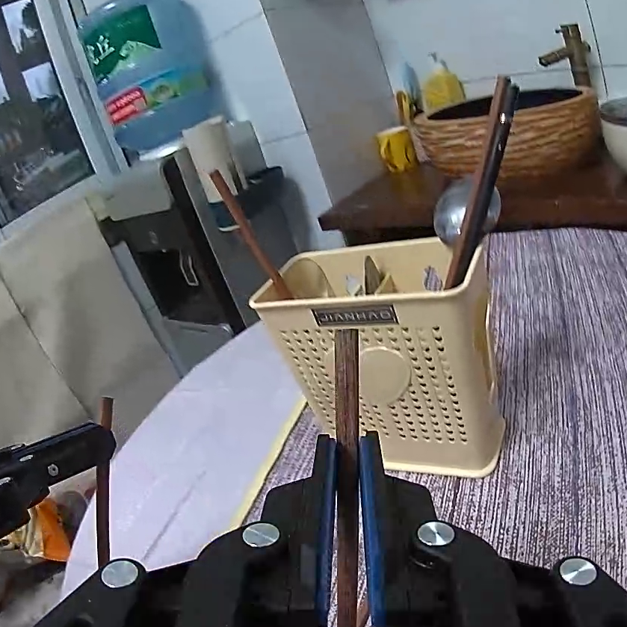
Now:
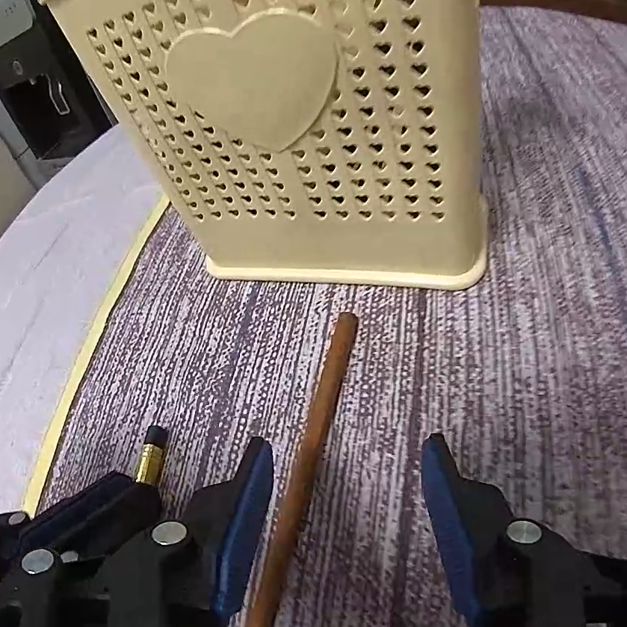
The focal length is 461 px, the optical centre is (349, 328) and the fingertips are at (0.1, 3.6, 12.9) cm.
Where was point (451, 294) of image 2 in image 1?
[474, 480]
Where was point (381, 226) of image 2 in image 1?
[435, 444]
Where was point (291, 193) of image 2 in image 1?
[387, 424]
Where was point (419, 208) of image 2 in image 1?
[454, 436]
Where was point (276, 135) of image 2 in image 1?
[380, 398]
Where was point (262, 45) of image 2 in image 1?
[374, 361]
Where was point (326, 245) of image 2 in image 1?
[405, 451]
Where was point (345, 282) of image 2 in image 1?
[415, 472]
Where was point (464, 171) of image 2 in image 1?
[477, 419]
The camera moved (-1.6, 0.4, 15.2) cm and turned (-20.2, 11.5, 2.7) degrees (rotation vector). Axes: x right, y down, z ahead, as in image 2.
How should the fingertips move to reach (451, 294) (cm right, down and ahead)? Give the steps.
Same point in image 1: (474, 480)
Lens distortion: too large to triangulate
Depth by eye ~ 18.4 cm
Right of the camera = (x - centre x) * depth / focal length = (451 - 349) * 18.4 / 461 = 4.1 cm
Down from the camera = (y - centre y) * depth / focal length = (294 - 328) * 18.4 / 461 = -1.4 cm
Offset = (right, down, depth) - fingertips = (4.1, -1.4, 18.4) - (0.1, 3.6, 12.9) = (4.0, -5.0, 5.5) cm
If I closed now, would that point be between the fingertips? no
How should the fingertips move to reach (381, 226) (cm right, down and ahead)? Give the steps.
Same point in image 1: (435, 444)
Lens distortion: too large to triangulate
Depth by eye ~ 16.9 cm
Right of the camera = (x - centre x) * depth / focal length = (381 - 349) * 16.9 / 461 = 1.2 cm
Down from the camera = (y - centre y) * depth / focal length = (226 - 328) * 16.9 / 461 = -3.7 cm
Offset = (right, down, depth) - fingertips = (1.2, -3.7, 16.9) - (0.1, 3.6, 12.9) = (1.1, -7.3, 4.0) cm
If I closed now, would that point be between the fingertips? no
